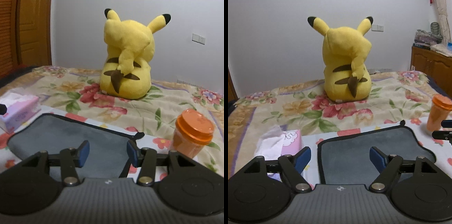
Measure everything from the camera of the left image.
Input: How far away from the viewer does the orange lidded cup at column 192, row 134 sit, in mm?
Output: 177 millimeters
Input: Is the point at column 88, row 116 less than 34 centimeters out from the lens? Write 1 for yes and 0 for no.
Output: 0
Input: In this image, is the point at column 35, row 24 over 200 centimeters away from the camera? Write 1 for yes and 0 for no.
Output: 0
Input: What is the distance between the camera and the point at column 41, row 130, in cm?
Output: 30.9 centimeters
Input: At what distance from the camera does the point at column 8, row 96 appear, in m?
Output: 0.329 meters
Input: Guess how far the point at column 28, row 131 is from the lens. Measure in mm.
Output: 295 millimeters
